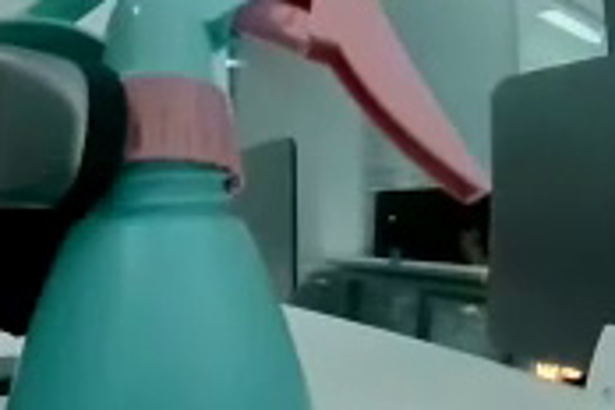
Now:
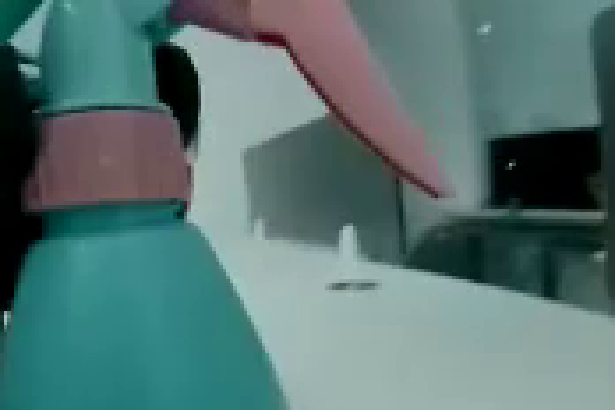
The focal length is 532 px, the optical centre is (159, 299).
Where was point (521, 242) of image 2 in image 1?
[399, 289]
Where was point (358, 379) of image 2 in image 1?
hidden
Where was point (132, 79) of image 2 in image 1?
moved
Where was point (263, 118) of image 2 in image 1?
hidden
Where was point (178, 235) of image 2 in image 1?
moved
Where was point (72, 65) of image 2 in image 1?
moved
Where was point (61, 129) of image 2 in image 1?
moved
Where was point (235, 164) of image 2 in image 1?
hidden
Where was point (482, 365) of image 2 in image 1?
[376, 396]
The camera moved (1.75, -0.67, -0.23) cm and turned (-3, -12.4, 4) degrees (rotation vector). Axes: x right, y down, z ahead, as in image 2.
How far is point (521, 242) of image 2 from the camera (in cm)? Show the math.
In image 1: (399, 289)
Lens distortion: too large to triangulate
Depth ≈ 145.8 cm
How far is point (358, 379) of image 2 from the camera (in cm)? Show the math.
In image 1: hidden, so can't triangulate
Depth ≈ 34.5 cm
